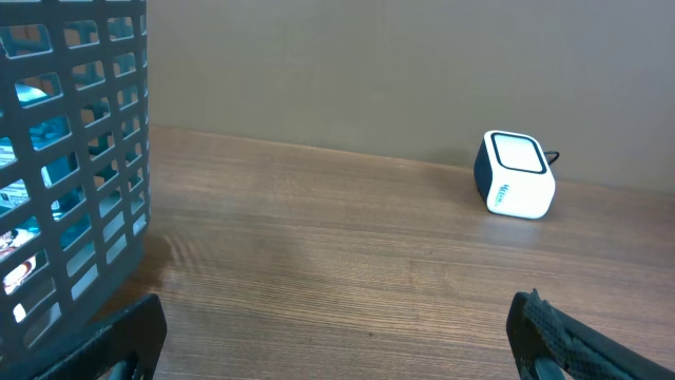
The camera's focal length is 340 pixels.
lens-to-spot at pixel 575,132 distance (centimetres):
59.5
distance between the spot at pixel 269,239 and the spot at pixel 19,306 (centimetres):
22.2
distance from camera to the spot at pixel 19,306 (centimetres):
19.0
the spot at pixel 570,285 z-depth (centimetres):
38.0
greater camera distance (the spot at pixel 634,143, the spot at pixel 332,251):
spot at pixel 634,143
